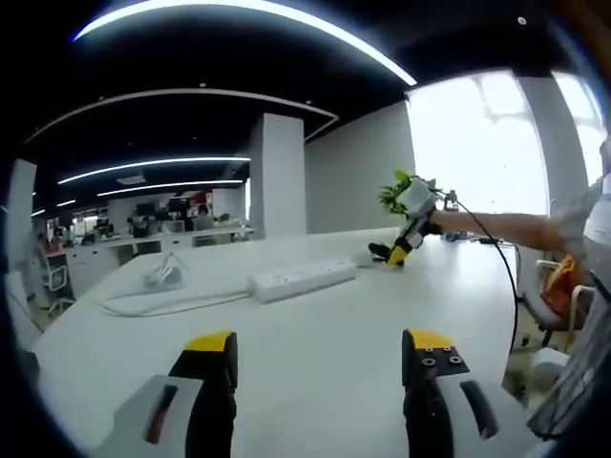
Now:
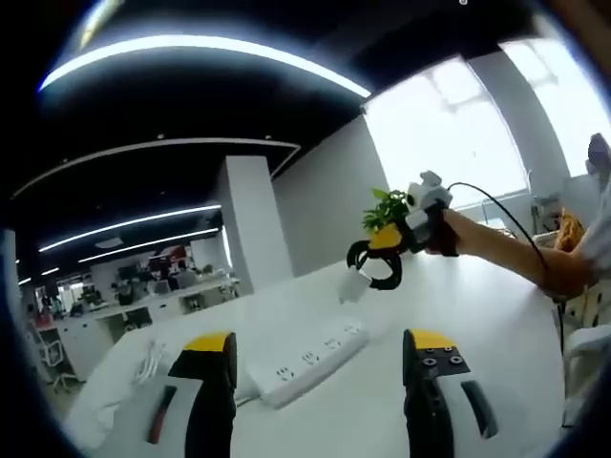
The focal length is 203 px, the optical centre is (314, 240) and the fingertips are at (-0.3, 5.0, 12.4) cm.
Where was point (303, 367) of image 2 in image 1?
[295, 277]
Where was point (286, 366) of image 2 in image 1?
[282, 274]
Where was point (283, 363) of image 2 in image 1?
[279, 272]
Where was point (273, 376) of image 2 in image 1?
[269, 278]
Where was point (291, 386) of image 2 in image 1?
[282, 289]
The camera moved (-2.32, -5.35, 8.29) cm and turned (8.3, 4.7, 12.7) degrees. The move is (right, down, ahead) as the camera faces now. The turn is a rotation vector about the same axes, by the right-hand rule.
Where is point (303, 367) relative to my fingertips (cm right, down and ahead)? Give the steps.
Match in image 1: (295, 277)
Lens distortion: too large to triangulate
Depth by eye ≈ 23.5 cm
Right of the camera ≈ -1.6 cm
Down from the camera ≈ 17.2 cm
From the fingertips = (right, down, depth) - fingertips = (-1.6, 17.2, 23.5) - (-0.3, 5.0, 12.4) = (-1.3, 12.2, 11.1) cm
Between the fingers? no
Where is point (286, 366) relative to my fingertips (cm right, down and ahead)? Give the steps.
Match in image 1: (282, 274)
Lens distortion: too large to triangulate
Depth by eye ≈ 23.8 cm
Right of the camera ≈ -3.9 cm
Down from the camera ≈ 17.3 cm
From the fingertips = (right, down, depth) - fingertips = (-3.9, 17.3, 23.8) - (-0.3, 5.0, 12.4) = (-3.6, 12.3, 11.4) cm
Between the fingers? no
